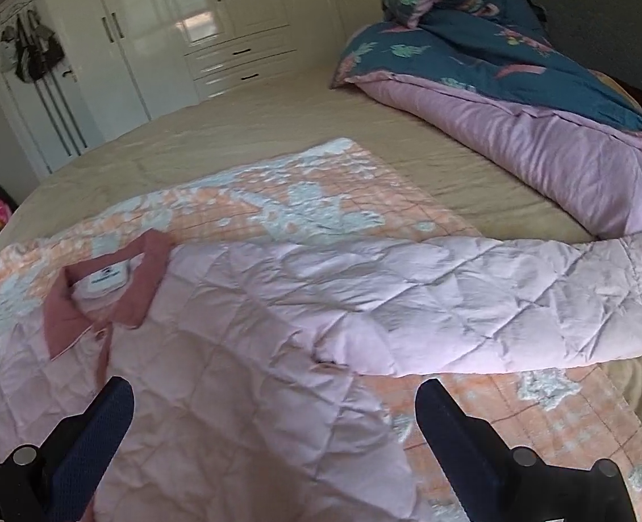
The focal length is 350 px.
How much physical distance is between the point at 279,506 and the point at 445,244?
0.311m

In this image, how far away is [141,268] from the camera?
43.4 centimetres

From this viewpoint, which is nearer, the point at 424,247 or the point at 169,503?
the point at 169,503

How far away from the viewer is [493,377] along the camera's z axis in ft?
0.898

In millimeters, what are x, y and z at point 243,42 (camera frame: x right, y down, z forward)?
(-506, -1609, 2141)

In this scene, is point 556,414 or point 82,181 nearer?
point 556,414

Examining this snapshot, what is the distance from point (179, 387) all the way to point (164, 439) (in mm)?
57

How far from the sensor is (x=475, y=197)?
1.663 feet

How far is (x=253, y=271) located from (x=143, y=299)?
0.485 feet

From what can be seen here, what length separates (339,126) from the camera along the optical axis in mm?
837

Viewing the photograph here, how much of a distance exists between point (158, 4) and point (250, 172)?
215.9 cm

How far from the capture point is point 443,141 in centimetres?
68.8

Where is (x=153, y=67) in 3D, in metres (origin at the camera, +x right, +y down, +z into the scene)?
(-1.143, -1.429, 2.020)

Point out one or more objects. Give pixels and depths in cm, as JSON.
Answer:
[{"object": "rolled-up duvet", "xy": [562, 156], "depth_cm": 42.8}]

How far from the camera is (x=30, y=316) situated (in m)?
0.412

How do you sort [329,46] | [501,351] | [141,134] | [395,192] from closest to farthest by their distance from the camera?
[501,351], [395,192], [141,134], [329,46]

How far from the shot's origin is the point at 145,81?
2.061 metres

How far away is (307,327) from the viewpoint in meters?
0.309
